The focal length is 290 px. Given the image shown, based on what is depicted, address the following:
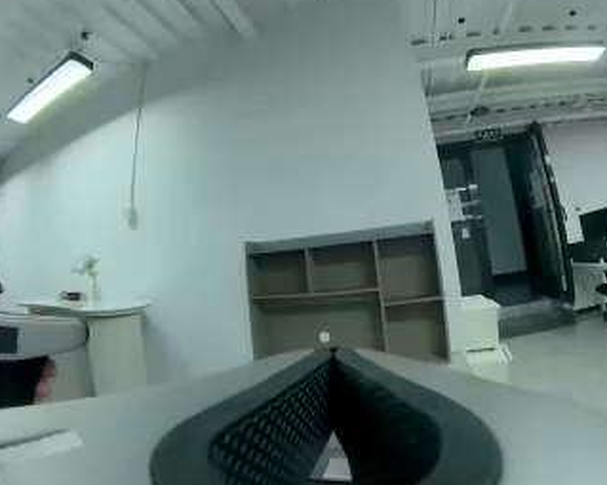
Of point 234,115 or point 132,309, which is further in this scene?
point 234,115

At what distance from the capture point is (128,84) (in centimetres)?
202.8

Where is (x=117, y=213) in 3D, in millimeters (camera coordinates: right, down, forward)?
(-1360, -183, 1913)

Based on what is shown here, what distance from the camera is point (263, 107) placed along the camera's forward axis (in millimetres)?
1550

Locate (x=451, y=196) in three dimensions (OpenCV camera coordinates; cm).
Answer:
(209.8, -62.3, 369.6)

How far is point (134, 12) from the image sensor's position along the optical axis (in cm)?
148.4

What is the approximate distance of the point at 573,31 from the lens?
1.466 metres

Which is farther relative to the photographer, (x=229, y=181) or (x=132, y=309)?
(x=229, y=181)

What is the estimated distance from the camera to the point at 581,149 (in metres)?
2.787

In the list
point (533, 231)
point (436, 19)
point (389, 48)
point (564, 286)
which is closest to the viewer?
point (389, 48)

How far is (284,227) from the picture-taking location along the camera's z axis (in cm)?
145.6

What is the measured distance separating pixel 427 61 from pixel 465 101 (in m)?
0.937

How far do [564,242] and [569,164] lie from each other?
1235 mm

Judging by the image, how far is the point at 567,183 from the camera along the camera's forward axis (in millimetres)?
2874

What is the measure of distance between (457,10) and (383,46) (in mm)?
959

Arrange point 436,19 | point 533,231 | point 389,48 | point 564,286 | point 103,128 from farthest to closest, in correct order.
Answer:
point 533,231 → point 564,286 → point 103,128 → point 436,19 → point 389,48

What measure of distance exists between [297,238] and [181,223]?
765 millimetres

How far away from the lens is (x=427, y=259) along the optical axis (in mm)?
1214

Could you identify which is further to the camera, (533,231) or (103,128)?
(533,231)

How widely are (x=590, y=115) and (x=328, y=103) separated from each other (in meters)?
3.976

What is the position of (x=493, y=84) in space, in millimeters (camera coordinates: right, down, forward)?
(1943, -1602, 2300)

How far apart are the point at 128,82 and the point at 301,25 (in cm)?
156.8

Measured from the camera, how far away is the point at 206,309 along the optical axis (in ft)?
5.228
